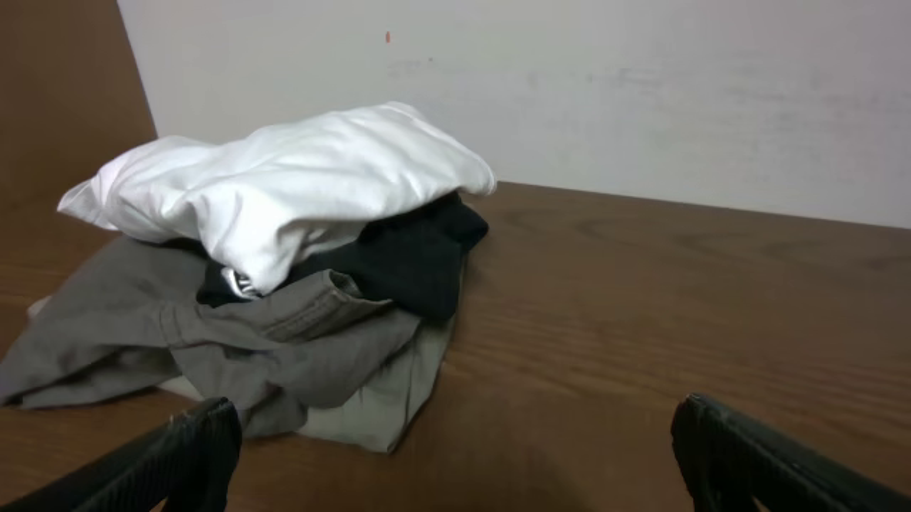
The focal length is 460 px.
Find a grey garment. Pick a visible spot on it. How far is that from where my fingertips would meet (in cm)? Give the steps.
Where the fingertips would meet: pixel (453, 419), depth ≈ 9.5 cm
Grey garment: pixel (282, 353), depth ≈ 24.4 cm
Forward = object depth − fingertip depth = 24.4 − 9.5 = 14.9 cm
Right of the fingertips ≈ -9.2 cm
Down from the fingertips ≈ 1.8 cm
Straight-line distance = √(forward² + right² + down²) = √(14.9² + (-9.2)² + 1.8²) = 17.6 cm
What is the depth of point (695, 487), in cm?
8.8
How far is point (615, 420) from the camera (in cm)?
30.5
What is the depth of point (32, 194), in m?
0.516
